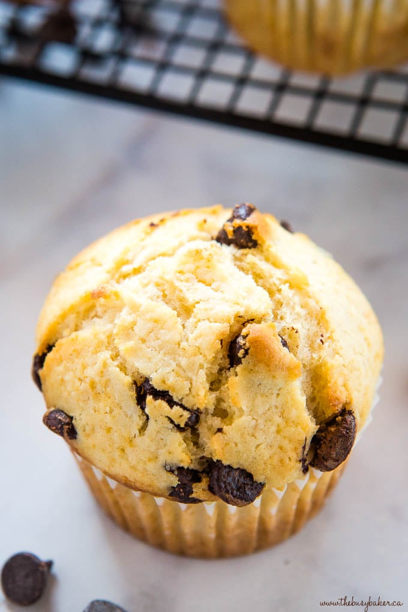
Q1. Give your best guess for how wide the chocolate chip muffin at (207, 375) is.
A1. 7.5 centimetres

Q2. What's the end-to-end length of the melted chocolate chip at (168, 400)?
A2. 1.5 centimetres

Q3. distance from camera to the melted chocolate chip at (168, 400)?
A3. 22.4 centimetres

